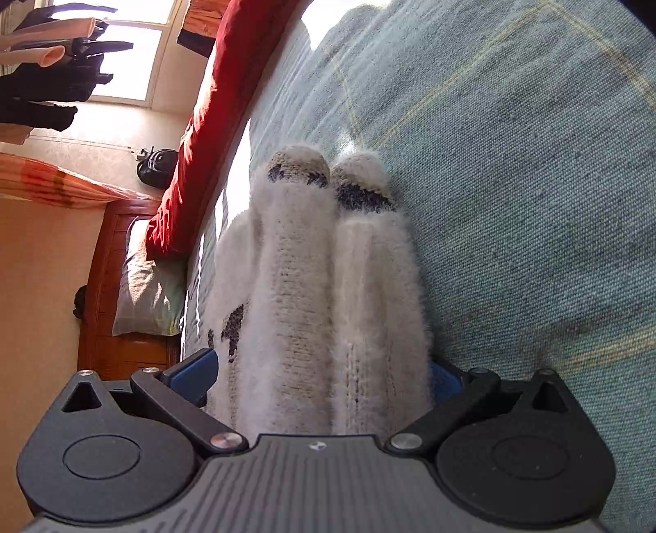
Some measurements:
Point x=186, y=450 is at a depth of 52 millimeters.
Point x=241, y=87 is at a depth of 603 millimeters.
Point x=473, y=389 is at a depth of 75 millimeters.
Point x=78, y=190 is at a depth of 1400 millimeters.
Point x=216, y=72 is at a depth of 574 millimeters.
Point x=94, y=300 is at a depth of 1312 millimeters.
